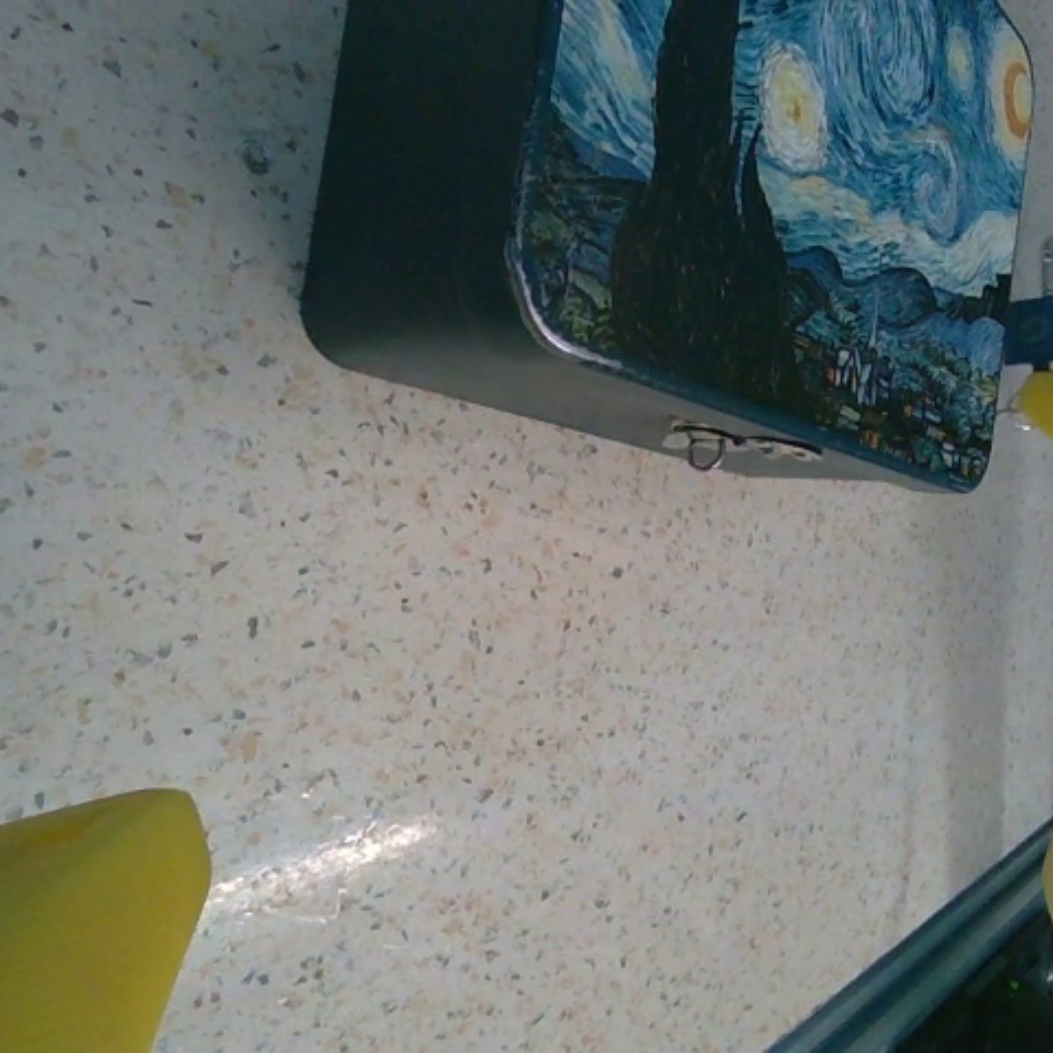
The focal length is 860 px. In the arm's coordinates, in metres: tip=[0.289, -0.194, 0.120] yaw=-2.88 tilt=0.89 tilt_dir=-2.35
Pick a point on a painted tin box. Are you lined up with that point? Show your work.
Painted tin box: pixel (740, 207)
Going straight down, the gripper lands at: (226, 670)
Error right in the picture ≈ 0.064 m
Error up in the picture ≈ 0.087 m
Picture right, in the arm's axes = (cos(yaw), sin(yaw)) = (cos(-2.88), sin(-2.88)) = (-0.966, -0.259)
Picture up, in the arm's axes = (-sin(yaw), cos(yaw)) = (0.259, -0.966)
Move = error right × picture right + error up × picture up = 0.064 × (-0.966, -0.259) + 0.087 × (0.259, -0.966) = (-0.039, -0.101) m
New position = tip + move = (0.289, -0.194) + (-0.039, -0.101) = (0.250, -0.295) m
Length of the move = √((-0.039)² + (-0.101)²) = 0.108 m
Lined up (within 0.02 m)? 0.108 ≥ 0.02, so no
